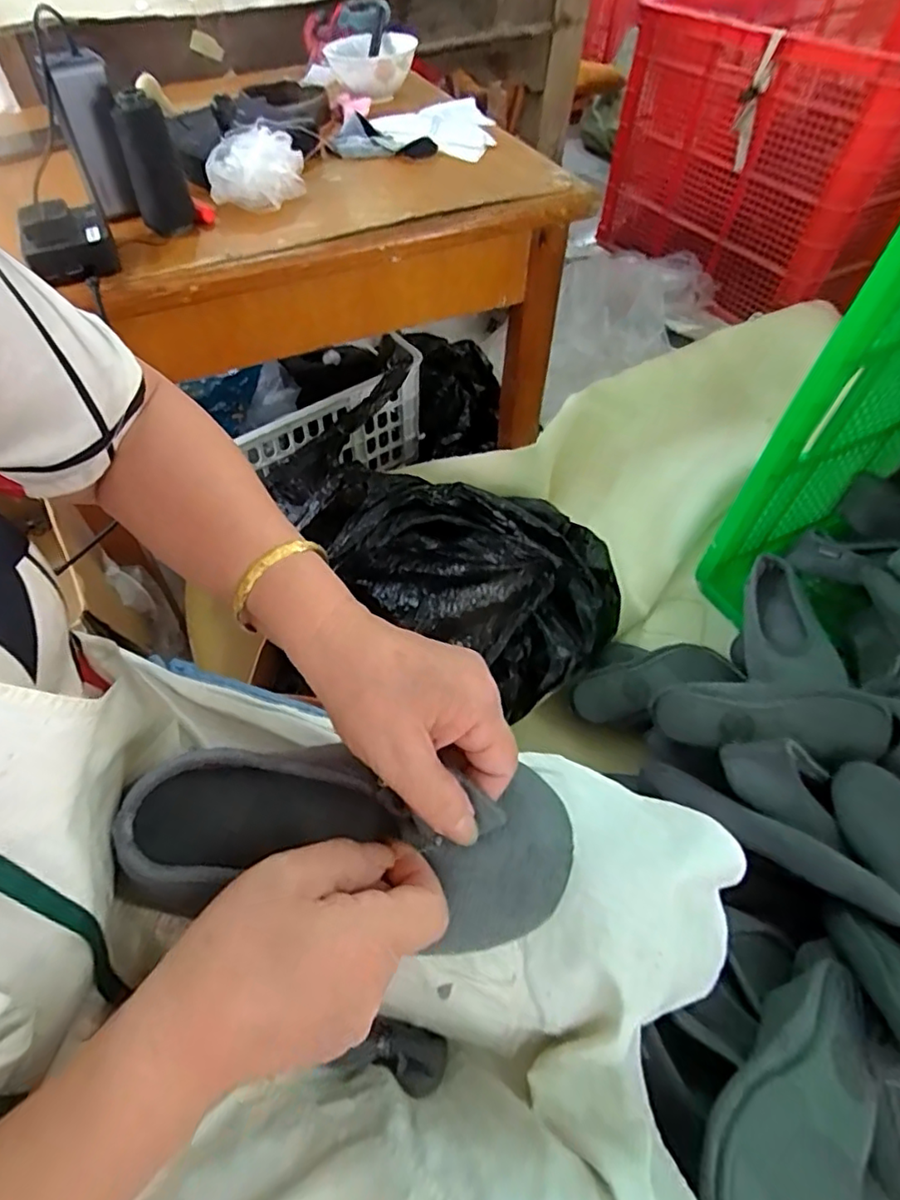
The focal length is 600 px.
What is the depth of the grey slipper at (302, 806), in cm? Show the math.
Edge pixels: (113, 820), (572, 869)
Real size across the view ≈ 23.0 cm
Apparent size = sqrt((572 - 113)^2 + (869 - 820)^2) = 462 px
Depth = focal length * real size / apparent size = 600 * 23.0 / 462 = 29.9 cm
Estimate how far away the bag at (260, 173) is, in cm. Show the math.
Edge pixels: (204, 167), (304, 167)
Real size across the view ≈ 10.0 cm
Apparent size = 304 - 204 = 100 px
Depth = focal length * real size / apparent size = 600 * 10.0 / 100 = 60.0 cm
